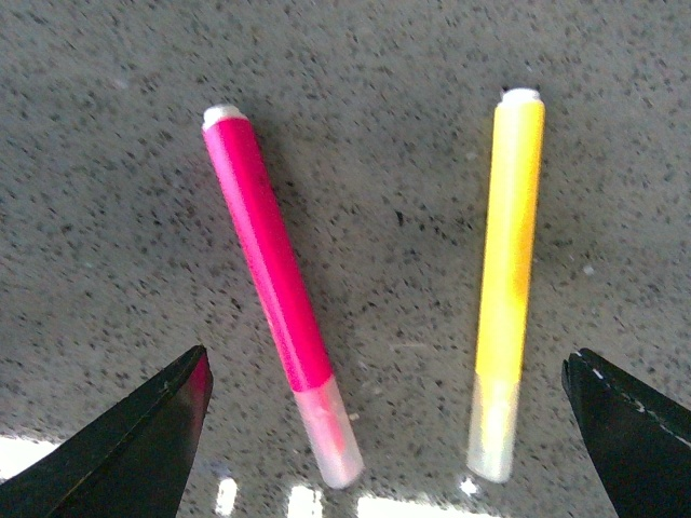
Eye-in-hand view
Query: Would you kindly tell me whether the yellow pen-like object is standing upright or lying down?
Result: It is lying down on the speckled surface.
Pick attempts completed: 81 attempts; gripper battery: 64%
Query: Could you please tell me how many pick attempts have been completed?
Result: 81 pick attempts have been completed.
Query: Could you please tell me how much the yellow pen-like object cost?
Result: Sorry, I can't tell its price from the photo.
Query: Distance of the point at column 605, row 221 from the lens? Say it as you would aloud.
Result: fifteen centimetres
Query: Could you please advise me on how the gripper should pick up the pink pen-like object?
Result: Please close the jaws gently around the middle of its barrel so that it stays balanced.
